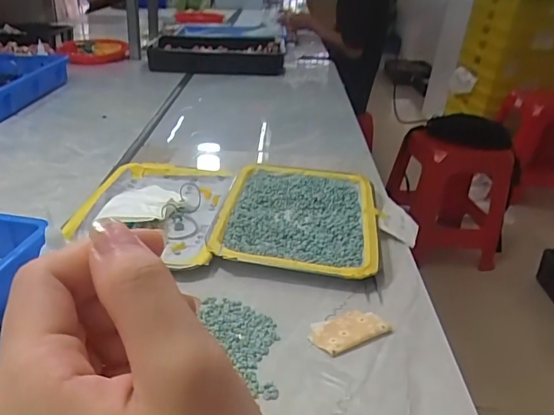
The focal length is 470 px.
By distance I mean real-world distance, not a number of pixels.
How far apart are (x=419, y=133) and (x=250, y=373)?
2378mm

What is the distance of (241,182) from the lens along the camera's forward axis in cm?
69.0

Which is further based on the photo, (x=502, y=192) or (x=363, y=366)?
(x=502, y=192)

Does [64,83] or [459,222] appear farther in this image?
[459,222]

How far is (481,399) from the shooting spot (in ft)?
4.66

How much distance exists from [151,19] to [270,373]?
2105 mm

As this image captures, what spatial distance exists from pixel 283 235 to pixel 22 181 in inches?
16.60

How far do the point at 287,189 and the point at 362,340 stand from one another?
0.31 meters

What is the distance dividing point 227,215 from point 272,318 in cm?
18.1

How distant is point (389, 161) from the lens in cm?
267.2

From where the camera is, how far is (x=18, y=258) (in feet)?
1.30

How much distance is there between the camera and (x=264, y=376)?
38.2 cm

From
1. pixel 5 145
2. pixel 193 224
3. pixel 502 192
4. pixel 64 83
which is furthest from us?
pixel 502 192

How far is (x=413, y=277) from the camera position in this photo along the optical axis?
54.3cm

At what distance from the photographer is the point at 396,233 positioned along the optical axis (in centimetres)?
61.9

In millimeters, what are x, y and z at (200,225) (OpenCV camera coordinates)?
(-100, 24, 596)

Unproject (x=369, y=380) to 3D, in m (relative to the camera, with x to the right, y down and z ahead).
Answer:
(0.076, 0.144, 0.395)

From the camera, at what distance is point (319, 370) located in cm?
39.7

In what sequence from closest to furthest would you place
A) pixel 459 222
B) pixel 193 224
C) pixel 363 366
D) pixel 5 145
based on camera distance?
pixel 363 366 → pixel 193 224 → pixel 5 145 → pixel 459 222

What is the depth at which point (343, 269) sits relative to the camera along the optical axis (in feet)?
1.65

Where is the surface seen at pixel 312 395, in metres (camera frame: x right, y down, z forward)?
(0.027, 0.150, 0.372)

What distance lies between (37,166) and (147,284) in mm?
734

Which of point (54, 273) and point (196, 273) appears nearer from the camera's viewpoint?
point (54, 273)
